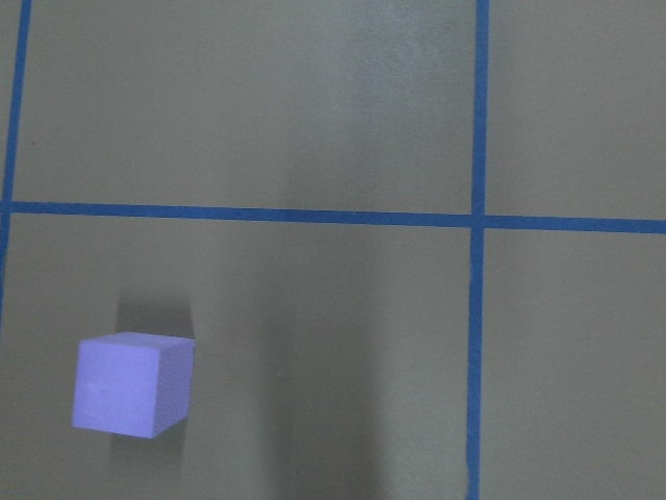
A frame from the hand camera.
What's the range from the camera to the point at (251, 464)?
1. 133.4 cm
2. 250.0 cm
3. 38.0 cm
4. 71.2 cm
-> 3.
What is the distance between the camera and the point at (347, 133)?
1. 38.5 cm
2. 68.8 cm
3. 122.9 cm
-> 1.
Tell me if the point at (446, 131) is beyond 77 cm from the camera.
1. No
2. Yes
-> 1.
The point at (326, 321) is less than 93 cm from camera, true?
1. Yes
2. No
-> 1.
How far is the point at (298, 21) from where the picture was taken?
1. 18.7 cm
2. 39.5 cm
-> 2.
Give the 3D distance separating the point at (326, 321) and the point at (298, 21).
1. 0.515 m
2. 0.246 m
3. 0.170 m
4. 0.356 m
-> 2.
